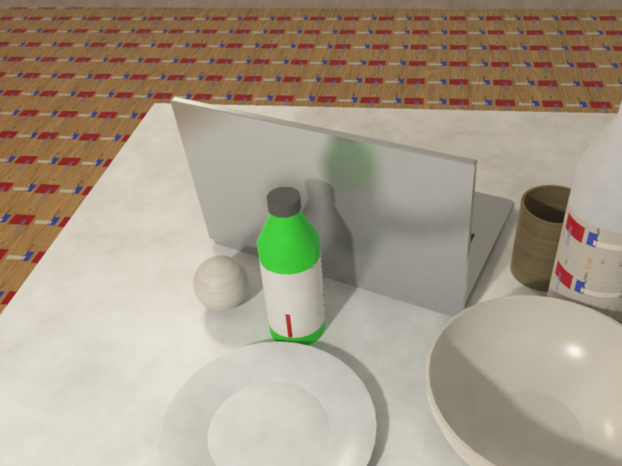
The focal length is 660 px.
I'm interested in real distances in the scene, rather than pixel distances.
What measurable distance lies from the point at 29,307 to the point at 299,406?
342 mm

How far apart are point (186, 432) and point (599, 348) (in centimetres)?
37.8

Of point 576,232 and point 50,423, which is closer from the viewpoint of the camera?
point 576,232

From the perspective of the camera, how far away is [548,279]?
2.295ft

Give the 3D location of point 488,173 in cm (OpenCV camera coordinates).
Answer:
(24.0, -8.0, 89.2)

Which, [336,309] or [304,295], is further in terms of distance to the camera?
[336,309]

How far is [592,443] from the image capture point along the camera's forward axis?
1.834 feet

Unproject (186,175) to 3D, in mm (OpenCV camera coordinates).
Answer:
(-176, -81, 934)

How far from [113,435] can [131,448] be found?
24 mm

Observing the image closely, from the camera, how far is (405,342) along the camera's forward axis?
0.667 m

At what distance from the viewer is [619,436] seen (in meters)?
0.552

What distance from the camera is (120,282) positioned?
2.510 feet

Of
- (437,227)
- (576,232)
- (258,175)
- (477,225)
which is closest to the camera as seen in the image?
(576,232)

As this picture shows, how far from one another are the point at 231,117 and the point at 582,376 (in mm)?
409

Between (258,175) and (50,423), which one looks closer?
(50,423)

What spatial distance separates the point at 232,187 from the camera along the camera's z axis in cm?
71.8

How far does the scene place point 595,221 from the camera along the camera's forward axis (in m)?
0.553

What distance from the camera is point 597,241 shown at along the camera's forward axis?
1.844 feet

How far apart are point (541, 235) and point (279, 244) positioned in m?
0.273

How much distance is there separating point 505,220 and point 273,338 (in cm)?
31.9

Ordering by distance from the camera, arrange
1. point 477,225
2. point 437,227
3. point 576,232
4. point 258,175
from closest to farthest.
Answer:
1. point 576,232
2. point 437,227
3. point 258,175
4. point 477,225

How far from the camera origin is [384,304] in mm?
711

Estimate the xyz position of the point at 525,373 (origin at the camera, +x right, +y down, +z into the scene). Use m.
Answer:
(0.201, 0.132, 0.616)
